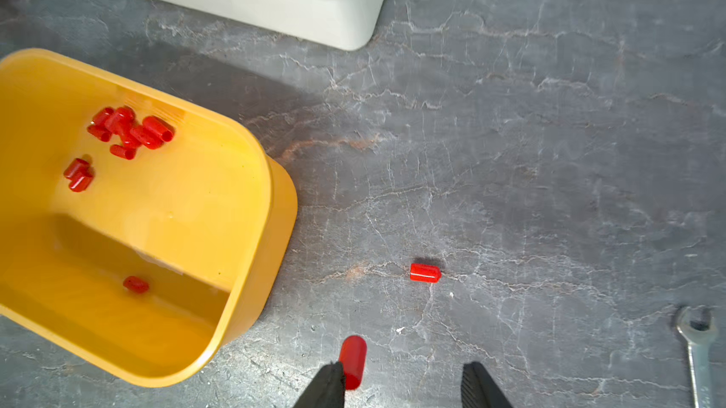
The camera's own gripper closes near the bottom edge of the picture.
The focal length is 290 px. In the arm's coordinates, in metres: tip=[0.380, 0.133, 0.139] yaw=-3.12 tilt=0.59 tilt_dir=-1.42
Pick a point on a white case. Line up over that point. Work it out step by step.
White case: at (321, 9)
Going straight down, the gripper lands at: (418, 315)
Gap right in the picture ≈ -0.067 m
Gap up in the picture ≈ 0.201 m
Picture right, in the arm's axes = (cos(yaw), sin(yaw)) = (cos(-3.12), sin(-3.12)) = (-1.000, -0.022)
Picture up, in the arm's axes = (-sin(yaw), cos(yaw)) = (0.022, -1.000)
Move = gap right × picture right + gap up × picture up = -0.067 × (-1.000, -0.022) + 0.201 × (0.022, -1.000) = (0.071, -0.200) m
Target = tip + move = (0.380, 0.133) + (0.071, -0.200) = (0.451, -0.067) m
Length of the move = √(0.071² + (-0.200)²) = 0.212 m
Lined up to begin with (within 0.02 m)? 0.212 ≥ 0.02, so no
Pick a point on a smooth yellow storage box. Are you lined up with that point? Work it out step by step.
Smooth yellow storage box: at (182, 218)
Going straight down, the gripper lands at: (418, 315)
Gap right in the picture ≈ -0.205 m
Gap up in the picture ≈ 0.071 m
Picture right, in the arm's axes = (cos(yaw), sin(yaw)) = (cos(-3.12), sin(-3.12)) = (-1.000, -0.022)
Picture up, in the arm's axes = (-sin(yaw), cos(yaw)) = (0.022, -1.000)
Move = gap right × picture right + gap up × picture up = -0.205 × (-1.000, -0.022) + 0.071 × (0.022, -1.000) = (0.207, -0.066) m
Target = tip + move = (0.380, 0.133) + (0.207, -0.066) = (0.587, 0.067) m
Length of the move = √(0.207² + (-0.066)²) = 0.217 m
Lined up (within 0.02 m)? 0.217 ≥ 0.02, so no
